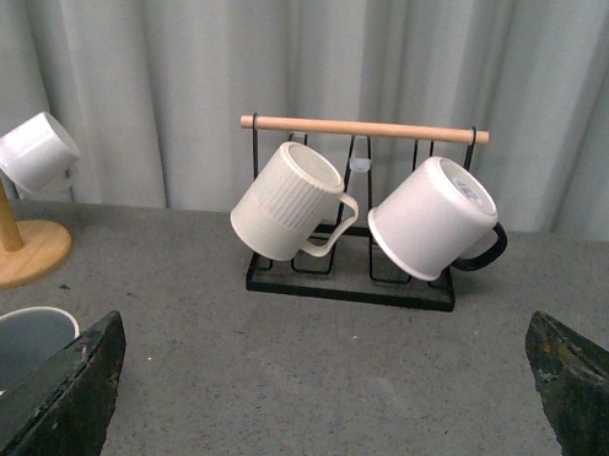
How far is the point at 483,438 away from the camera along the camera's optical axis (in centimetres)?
40.0

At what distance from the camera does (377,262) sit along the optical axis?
58.4 centimetres

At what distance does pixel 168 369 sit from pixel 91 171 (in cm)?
34.5

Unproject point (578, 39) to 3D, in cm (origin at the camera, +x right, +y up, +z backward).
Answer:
(30.1, 20.7, -54.5)

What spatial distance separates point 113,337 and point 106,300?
46.6cm

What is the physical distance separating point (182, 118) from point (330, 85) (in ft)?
0.64

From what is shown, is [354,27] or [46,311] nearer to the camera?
[46,311]

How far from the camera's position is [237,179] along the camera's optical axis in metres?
0.65

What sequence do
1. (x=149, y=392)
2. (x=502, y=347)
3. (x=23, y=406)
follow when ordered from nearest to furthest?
(x=23, y=406) < (x=149, y=392) < (x=502, y=347)

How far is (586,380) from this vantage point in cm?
8.5

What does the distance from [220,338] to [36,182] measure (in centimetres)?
26.7

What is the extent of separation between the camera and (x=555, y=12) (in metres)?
0.55

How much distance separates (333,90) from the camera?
1.957 feet

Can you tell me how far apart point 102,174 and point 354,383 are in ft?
1.45

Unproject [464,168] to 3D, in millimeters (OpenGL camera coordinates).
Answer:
(162, 61, -504)

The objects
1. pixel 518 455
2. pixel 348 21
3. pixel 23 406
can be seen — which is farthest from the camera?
pixel 348 21

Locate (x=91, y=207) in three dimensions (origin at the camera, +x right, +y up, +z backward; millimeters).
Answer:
(-304, 29, -680)

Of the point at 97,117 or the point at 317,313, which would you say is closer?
the point at 317,313

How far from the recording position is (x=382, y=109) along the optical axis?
627mm

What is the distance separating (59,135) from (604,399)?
556 millimetres

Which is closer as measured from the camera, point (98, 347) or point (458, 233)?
point (98, 347)

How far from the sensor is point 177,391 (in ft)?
1.39

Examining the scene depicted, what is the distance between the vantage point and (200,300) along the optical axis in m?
0.52
